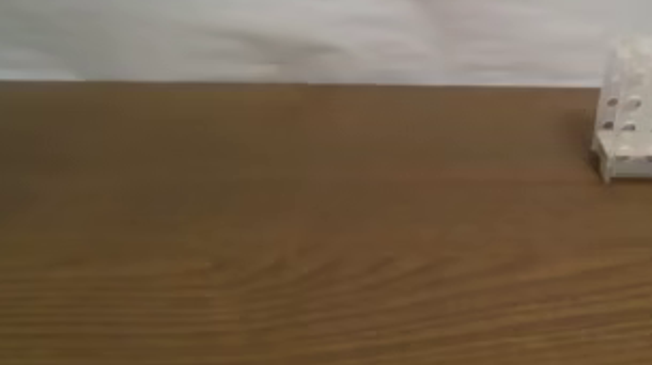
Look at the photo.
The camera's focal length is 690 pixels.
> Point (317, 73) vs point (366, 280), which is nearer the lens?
point (366, 280)
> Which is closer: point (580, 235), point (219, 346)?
point (219, 346)
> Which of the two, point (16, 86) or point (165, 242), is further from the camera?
point (16, 86)
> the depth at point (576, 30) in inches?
23.3
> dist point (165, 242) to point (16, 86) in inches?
12.1
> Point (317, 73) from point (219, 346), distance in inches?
13.5
